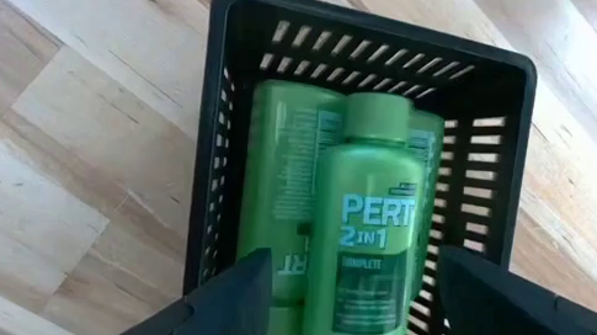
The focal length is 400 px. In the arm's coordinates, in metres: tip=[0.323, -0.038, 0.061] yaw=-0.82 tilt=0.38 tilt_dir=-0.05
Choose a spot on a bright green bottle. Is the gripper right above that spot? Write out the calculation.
Bright green bottle: pixel (369, 171)
Going straight down, the gripper lands at: (334, 240)
Offset right in the image ~ 0.012 m
Offset up in the image ~ 0.023 m
Image right, in the arm's axes = (cos(yaw), sin(yaw)) = (cos(-0.82), sin(-0.82)) = (0.682, -0.731)
Image up, in the arm's axes = (-sin(yaw), cos(yaw)) = (0.731, 0.682)
Move = offset right * image right + offset up * image up = 0.012 * (0.682, -0.731) + 0.023 * (0.731, 0.682) = (0.025, 0.007) m
New position = tip + move = (0.323, -0.038) + (0.025, 0.007) = (0.348, -0.031) m
Distance to move = sqrt(0.025**2 + 0.007**2) = 0.026 m
Lined up (within 0.02 m)? 0.026 >= 0.02, so no
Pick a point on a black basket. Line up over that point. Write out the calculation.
Black basket: pixel (284, 37)
Going straight down, the gripper lands at: (334, 240)
Offset right in the image ~ -0.015 m
Offset up in the image ~ 0.066 m
Image right, in the arm's axes = (cos(yaw), sin(yaw)) = (cos(-0.82), sin(-0.82)) = (0.682, -0.731)
Image up, in the arm's axes = (-sin(yaw), cos(yaw)) = (0.731, 0.682)
Move = offset right * image right + offset up * image up = -0.015 * (0.682, -0.731) + 0.066 * (0.731, 0.682) = (0.038, 0.056) m
New position = tip + move = (0.323, -0.038) + (0.038, 0.056) = (0.361, 0.018) m
Distance to move = sqrt(0.038**2 + 0.056**2) = 0.068 m
Already lined up (within 0.02 m)? 0.068 >= 0.02, so no
